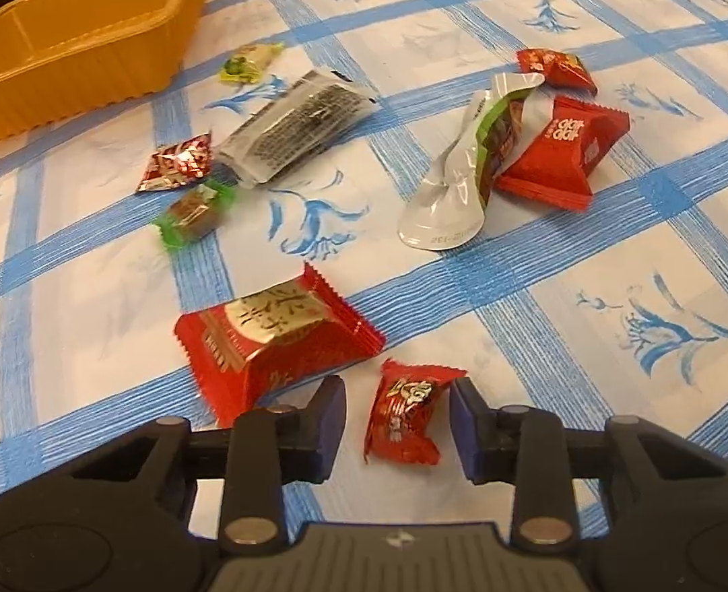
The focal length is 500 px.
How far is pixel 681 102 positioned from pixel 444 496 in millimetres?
273

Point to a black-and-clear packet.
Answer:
(298, 124)

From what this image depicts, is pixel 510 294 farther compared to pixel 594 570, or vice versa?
pixel 510 294

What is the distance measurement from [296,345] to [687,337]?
6.18 inches

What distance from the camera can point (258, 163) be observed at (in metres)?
0.233

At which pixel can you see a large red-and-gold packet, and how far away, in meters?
[269, 351], 0.163 meters

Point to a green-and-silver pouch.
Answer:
(465, 167)

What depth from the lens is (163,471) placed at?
0.077 m

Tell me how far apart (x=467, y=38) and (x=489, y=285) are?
0.201 metres

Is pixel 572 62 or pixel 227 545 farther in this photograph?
pixel 572 62

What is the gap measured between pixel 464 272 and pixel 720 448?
13.0 cm

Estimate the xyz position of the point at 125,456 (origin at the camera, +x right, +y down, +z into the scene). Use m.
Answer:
(-0.045, 0.031, 0.084)

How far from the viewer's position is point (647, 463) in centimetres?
7.2

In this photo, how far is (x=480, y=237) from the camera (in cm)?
21.5

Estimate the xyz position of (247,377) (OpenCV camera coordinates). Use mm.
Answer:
(-38, 26, 157)

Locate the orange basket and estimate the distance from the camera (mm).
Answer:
(55, 40), 400 mm

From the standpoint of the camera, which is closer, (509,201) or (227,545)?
(227,545)

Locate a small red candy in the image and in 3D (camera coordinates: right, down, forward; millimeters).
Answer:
[405,411], at (13, 37, 160)

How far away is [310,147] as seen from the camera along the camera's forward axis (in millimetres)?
247

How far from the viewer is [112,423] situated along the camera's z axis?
188mm

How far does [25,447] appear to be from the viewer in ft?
0.606

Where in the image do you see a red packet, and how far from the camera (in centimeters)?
(561, 155), 20.5 centimeters

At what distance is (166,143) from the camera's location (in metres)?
0.279
